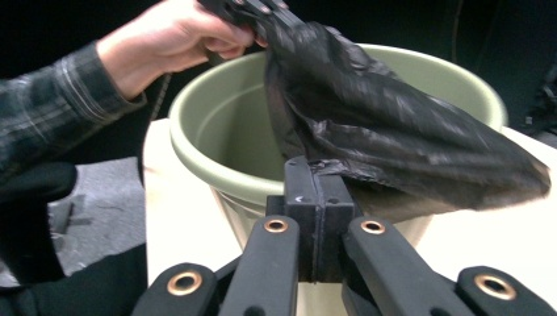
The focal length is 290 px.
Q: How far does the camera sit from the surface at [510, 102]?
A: about 1.41 metres
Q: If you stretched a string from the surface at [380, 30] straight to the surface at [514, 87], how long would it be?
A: about 0.70 metres
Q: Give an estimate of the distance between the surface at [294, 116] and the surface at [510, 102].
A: about 1.72 metres
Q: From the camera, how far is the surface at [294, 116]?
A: about 0.15 metres
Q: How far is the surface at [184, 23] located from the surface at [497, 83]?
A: about 1.66 metres
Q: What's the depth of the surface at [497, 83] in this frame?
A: about 1.41 metres
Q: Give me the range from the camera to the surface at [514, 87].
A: about 1.37 metres
